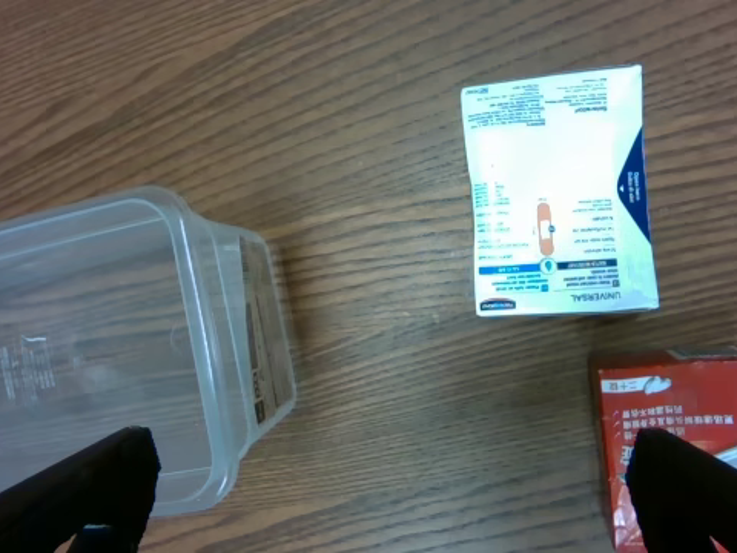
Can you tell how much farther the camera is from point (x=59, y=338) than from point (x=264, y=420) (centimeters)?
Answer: 9.3 centimeters.
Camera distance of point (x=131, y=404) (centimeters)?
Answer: 32.6 centimeters.
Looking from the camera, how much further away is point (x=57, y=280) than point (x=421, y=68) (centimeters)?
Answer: 6.3 centimeters.
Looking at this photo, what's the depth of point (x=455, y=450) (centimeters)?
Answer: 27.5 centimeters.
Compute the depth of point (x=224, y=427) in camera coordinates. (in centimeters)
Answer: 20.2 centimeters.
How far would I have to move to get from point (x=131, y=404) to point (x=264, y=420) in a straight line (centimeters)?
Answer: 13.1 centimeters.
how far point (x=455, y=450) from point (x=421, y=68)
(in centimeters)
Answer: 21.3 centimeters.
